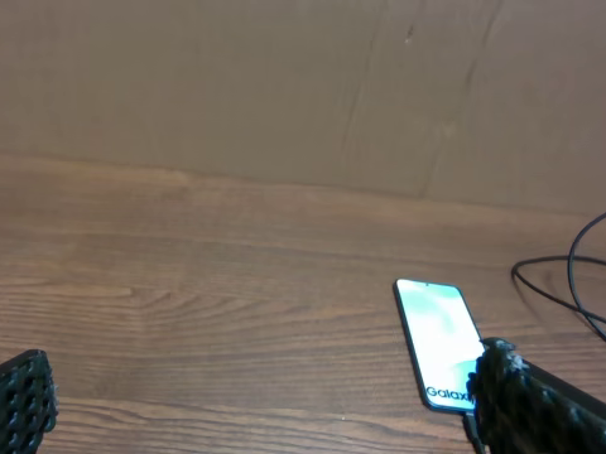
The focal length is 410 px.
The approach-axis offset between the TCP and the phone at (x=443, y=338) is 245 mm.
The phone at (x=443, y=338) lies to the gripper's right.
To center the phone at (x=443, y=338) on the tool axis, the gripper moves 190 mm to the right and 205 mm down.
